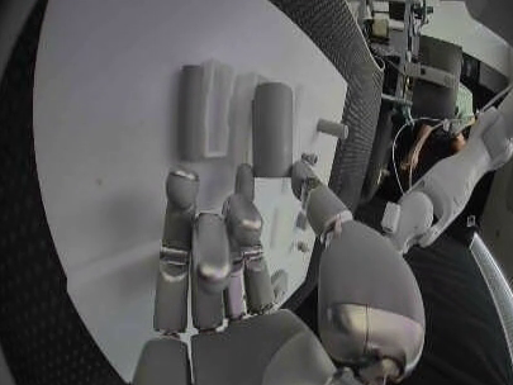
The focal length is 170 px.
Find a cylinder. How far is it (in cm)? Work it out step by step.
Location: (271, 129)
Endpoints: (252, 129), (293, 129)
Apparent size = 293 - 252 = 41 px
Actual size ≈ 3.2 cm
Distance from the camera = focal length * actual size / apparent size = 170 * 3.2 / 41 = 13.3 cm
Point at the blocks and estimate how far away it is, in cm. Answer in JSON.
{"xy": [209, 112], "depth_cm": 10.5}
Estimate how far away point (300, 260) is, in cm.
35.6
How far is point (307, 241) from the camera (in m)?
0.345
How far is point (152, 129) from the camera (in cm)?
8.6
